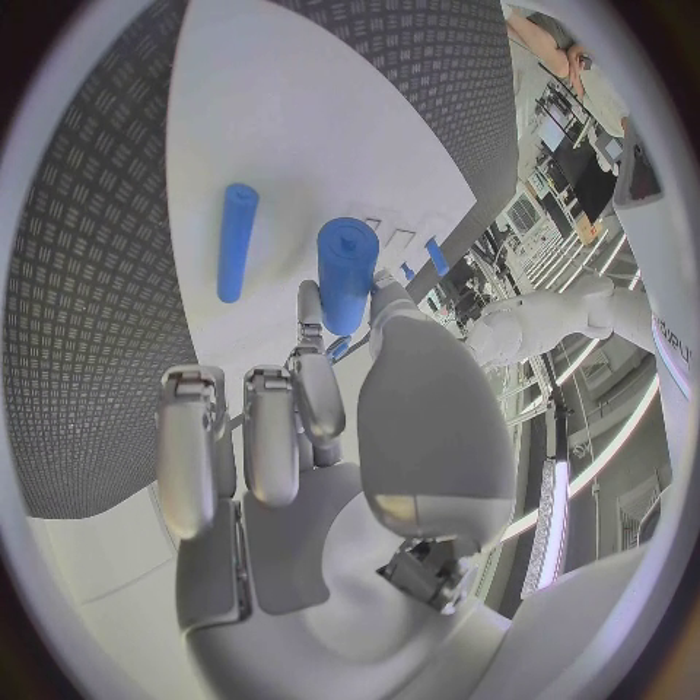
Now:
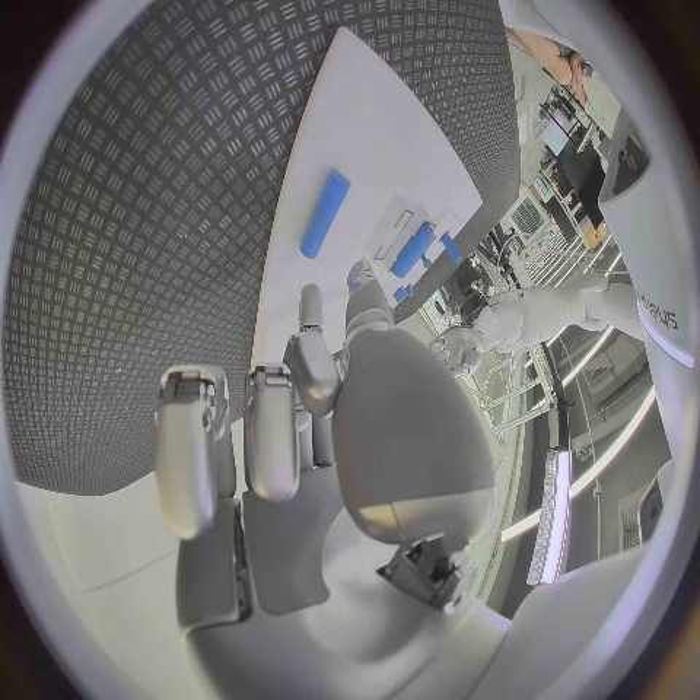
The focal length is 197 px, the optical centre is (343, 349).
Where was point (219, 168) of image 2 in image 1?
[93, 234]
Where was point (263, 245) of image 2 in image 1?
[178, 295]
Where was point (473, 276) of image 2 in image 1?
[468, 274]
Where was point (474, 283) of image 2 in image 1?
[469, 282]
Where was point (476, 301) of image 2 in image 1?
[471, 299]
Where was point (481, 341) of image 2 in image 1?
[476, 356]
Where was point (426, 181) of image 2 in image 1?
[398, 179]
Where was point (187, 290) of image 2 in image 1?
[111, 354]
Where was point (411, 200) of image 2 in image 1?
[380, 205]
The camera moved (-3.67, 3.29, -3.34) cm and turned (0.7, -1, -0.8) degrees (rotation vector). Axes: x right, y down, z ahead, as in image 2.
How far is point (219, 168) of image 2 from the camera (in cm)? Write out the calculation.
Match in image 1: (93, 234)
Lens distortion: too large to triangulate
Estimated depth ≈ 6.8 cm
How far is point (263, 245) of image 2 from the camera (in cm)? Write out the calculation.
Match in image 1: (178, 295)
Lens distortion: too large to triangulate
Estimated depth ≈ 12.4 cm
